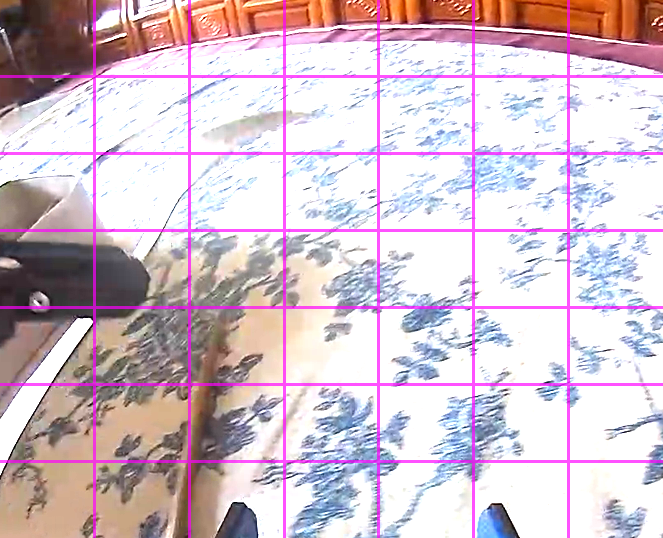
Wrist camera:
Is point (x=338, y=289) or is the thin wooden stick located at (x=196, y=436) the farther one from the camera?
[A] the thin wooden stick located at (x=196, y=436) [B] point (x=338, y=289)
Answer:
[B]
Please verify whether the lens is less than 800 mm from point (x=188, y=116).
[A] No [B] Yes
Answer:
[B]
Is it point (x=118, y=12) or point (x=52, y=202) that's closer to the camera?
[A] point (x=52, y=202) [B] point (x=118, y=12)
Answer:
[A]
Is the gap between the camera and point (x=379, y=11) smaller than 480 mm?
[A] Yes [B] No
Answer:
[B]
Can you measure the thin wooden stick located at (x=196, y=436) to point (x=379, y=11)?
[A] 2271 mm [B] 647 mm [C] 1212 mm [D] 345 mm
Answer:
[C]
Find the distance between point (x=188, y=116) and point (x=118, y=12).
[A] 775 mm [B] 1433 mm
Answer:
[B]
